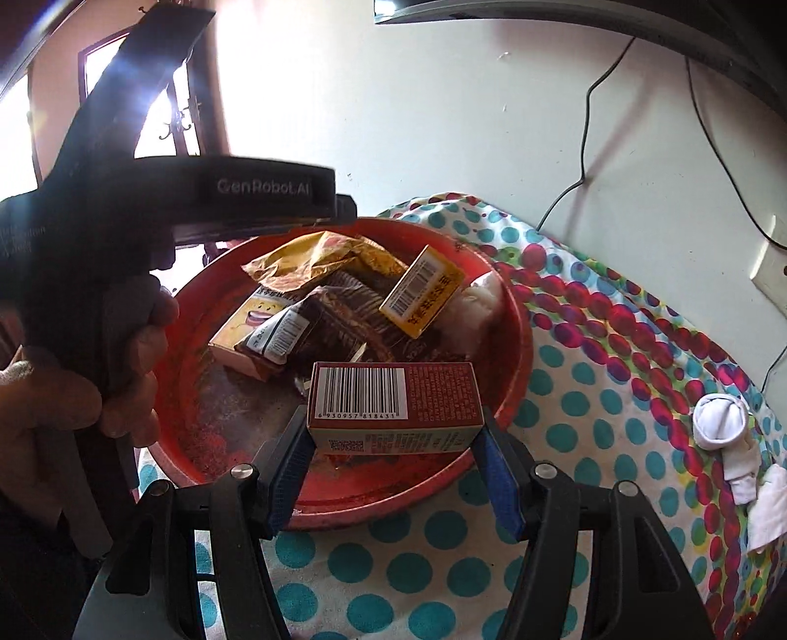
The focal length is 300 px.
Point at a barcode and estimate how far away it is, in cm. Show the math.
Location: (348, 392)
Opposite edges: (317, 393), (406, 393)
Apparent span = 406 - 317 = 89 px
Actual span ≈ 3.1 cm
Depth = focal length × actual span / apparent span = 300 × 3.1 / 89 = 10.4 cm
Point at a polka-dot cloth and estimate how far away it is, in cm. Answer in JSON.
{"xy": [621, 369], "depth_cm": 21.9}
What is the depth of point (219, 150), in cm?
137.0
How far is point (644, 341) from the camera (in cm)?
23.2
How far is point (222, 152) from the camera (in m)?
1.37
